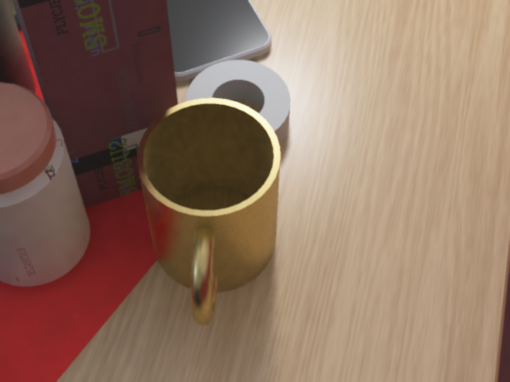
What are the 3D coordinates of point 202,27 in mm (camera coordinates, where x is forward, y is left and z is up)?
(580, 34, 107)

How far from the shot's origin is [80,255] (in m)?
0.49

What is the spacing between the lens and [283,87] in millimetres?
539

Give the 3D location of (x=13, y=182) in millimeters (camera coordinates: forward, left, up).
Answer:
(404, 110, 4)

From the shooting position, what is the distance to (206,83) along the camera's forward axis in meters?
0.54

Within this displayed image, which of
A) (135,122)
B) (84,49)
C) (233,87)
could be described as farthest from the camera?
(233,87)

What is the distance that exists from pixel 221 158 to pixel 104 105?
0.258 ft

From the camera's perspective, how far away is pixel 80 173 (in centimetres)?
48.5

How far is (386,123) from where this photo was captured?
549 millimetres

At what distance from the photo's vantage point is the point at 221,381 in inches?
18.09

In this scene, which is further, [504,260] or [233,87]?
[233,87]

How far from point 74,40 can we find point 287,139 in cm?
17.7

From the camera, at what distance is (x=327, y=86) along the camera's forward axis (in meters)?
0.56

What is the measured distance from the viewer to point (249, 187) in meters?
0.51

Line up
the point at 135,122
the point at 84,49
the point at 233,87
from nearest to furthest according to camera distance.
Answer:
the point at 84,49
the point at 135,122
the point at 233,87

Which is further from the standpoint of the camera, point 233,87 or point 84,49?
point 233,87

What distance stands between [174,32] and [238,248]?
0.622ft

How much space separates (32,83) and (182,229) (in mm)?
180

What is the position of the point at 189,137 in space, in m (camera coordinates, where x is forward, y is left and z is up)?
(0.473, 0.035, 0.029)

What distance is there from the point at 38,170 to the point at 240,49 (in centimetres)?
20.0

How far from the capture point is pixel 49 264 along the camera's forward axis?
1.535 feet

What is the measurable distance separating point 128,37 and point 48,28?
0.132 feet

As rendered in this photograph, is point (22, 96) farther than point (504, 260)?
No
